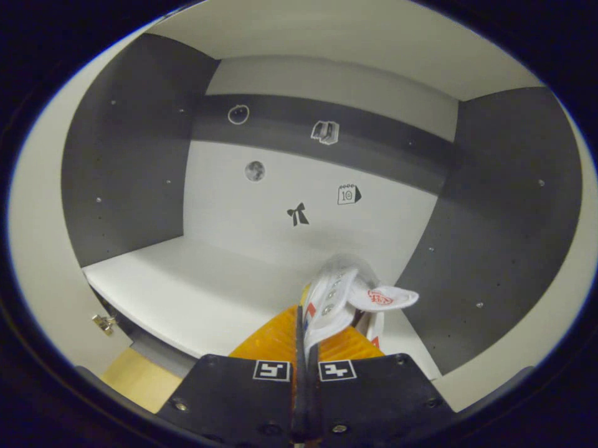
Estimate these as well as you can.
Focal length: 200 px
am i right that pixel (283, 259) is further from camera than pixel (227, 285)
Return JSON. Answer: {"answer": true}
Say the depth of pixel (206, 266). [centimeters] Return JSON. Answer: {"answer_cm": 31.8}
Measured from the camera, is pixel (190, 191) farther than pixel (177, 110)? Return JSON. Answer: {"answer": true}
